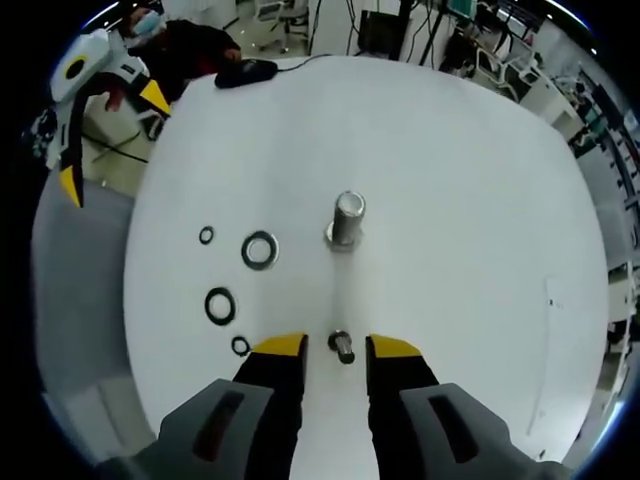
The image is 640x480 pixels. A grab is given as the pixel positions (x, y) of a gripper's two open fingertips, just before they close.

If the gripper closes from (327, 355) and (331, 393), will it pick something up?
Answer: No

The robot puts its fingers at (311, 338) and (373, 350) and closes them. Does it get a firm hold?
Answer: Yes

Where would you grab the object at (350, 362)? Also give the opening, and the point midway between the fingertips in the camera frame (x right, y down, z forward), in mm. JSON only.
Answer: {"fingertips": [[345, 327], [347, 365]], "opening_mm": 29, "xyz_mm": [13, 72, 137]}

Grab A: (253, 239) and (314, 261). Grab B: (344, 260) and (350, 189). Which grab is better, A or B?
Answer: B

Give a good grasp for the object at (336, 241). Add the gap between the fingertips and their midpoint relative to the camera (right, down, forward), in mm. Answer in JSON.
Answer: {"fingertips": [[301, 218], [388, 230]], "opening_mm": 65, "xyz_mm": [13, -15, 153]}

